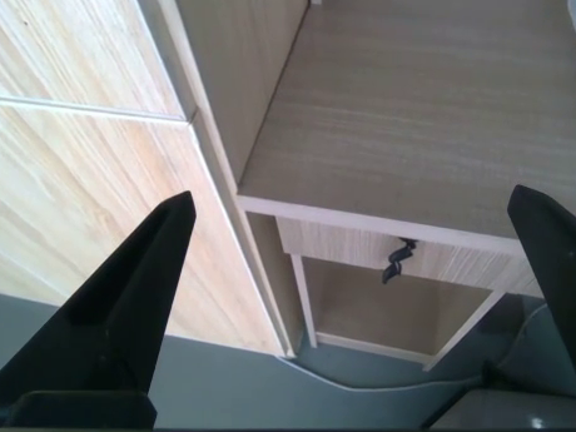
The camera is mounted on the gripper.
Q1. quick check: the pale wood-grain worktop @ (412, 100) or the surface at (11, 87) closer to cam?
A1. surface at (11, 87)

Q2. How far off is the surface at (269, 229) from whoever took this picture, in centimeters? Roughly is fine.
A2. 48

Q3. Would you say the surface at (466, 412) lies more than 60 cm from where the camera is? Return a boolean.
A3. True

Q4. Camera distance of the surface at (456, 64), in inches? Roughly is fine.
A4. 18

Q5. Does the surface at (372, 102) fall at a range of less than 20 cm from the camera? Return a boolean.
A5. False

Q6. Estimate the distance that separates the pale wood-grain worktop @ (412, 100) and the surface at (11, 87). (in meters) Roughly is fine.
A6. 0.36

